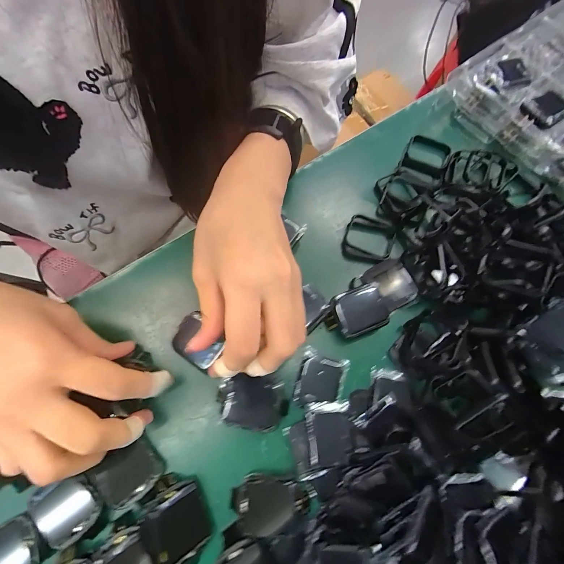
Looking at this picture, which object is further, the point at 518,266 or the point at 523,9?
the point at 523,9

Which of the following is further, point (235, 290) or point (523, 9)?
point (523, 9)

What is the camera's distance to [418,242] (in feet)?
0.871

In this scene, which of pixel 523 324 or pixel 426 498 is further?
pixel 523 324

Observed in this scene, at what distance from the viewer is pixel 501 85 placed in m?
0.293

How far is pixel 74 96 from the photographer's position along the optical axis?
175 millimetres

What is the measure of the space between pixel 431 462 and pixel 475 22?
40.75 inches

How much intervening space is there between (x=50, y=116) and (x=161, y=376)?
0.578ft

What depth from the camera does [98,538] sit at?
0.613 ft

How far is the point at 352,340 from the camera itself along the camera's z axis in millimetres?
236

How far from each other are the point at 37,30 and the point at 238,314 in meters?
0.182

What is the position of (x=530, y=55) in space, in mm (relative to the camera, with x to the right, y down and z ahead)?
(285, -260, 329)

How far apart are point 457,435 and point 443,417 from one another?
13mm

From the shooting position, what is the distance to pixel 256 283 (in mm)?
159

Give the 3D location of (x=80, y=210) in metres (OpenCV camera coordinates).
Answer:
(-0.182, -0.064, 0.259)

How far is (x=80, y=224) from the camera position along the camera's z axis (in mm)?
264

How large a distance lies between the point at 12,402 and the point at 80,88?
180 millimetres

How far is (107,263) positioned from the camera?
0.992ft

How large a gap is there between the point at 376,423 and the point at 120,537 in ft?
0.604

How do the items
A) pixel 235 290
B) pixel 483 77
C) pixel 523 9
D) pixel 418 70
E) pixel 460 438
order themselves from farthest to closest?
pixel 418 70 > pixel 523 9 > pixel 483 77 > pixel 460 438 > pixel 235 290

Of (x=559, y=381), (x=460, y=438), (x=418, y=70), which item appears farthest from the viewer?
(x=418, y=70)

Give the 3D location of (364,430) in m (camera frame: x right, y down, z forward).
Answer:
(0.060, 0.108, 0.209)

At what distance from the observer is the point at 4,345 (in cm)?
14.4
